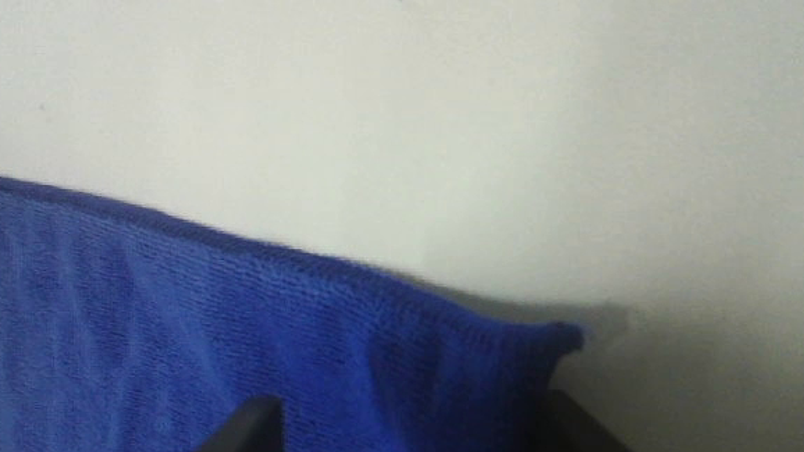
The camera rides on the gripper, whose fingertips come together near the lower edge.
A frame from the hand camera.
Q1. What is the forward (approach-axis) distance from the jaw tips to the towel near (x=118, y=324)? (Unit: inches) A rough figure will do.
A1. approx. 3 in

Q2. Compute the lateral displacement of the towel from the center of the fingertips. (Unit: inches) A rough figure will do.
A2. left 3 in

